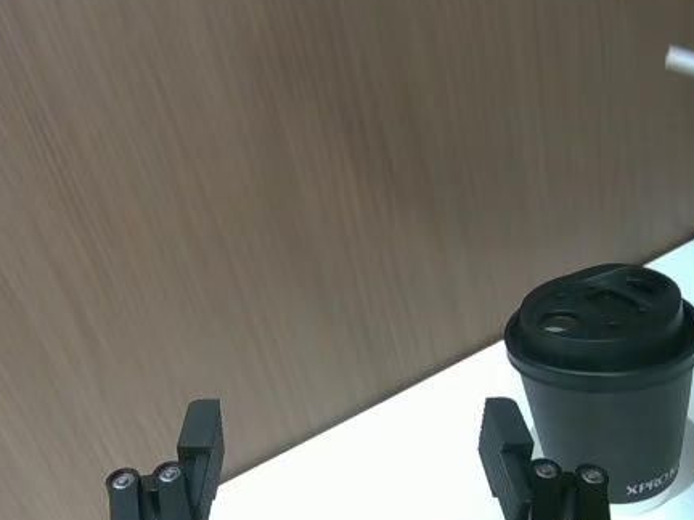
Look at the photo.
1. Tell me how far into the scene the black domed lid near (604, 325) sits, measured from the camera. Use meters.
0.283
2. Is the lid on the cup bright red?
No, the lid is black.
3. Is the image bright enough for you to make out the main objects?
Yes, the scene is well lit, and the white surface looks very bright.
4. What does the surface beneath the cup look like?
A plain white surface
